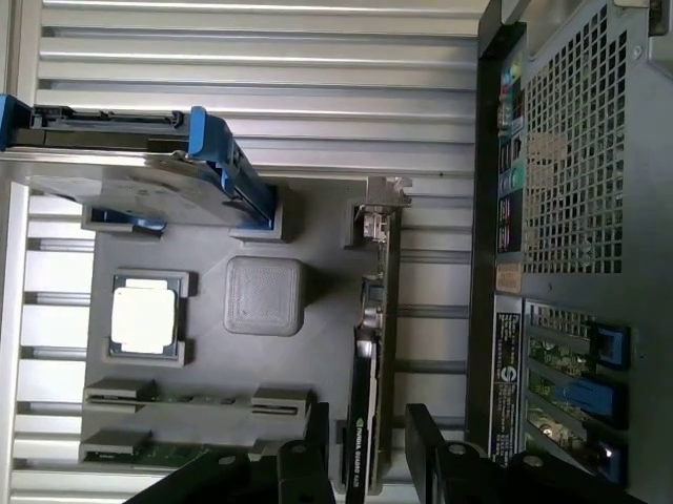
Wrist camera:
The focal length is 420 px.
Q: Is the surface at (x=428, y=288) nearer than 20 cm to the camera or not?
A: No
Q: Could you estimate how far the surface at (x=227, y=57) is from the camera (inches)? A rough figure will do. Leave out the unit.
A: 12
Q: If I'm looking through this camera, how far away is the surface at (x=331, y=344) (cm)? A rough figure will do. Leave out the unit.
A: 29
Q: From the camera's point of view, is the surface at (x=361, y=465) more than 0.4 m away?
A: No
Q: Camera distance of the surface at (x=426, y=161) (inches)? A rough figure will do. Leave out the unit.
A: 12
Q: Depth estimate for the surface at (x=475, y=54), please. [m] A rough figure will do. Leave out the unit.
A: 0.30
